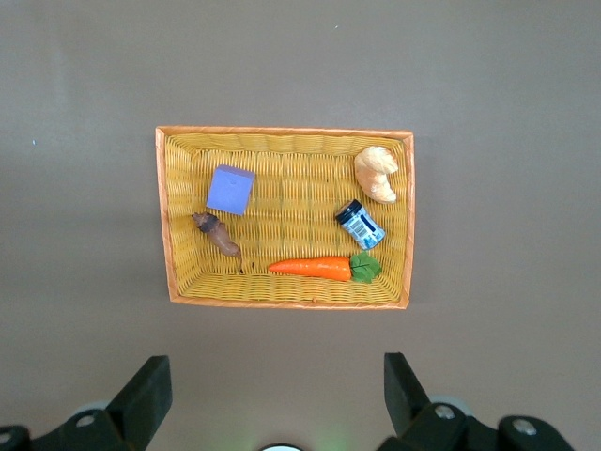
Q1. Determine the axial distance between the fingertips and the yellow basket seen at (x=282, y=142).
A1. 420 millimetres.

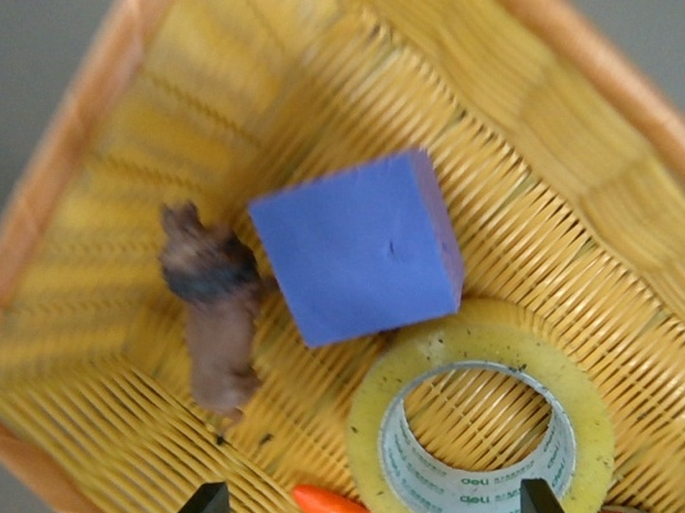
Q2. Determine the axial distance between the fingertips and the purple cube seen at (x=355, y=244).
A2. 23 millimetres.

